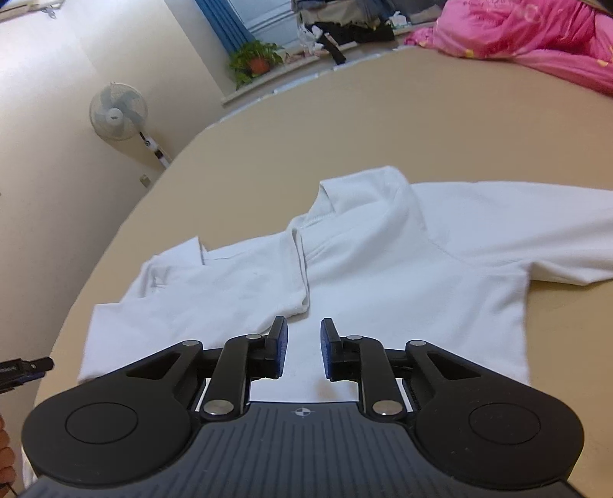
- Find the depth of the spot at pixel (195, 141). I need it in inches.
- About 47.6 in
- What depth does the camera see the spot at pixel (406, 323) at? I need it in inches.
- About 7.8 in
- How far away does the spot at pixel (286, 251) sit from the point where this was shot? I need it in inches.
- About 11.7 in
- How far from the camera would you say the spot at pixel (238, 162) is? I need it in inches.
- About 26.3 in
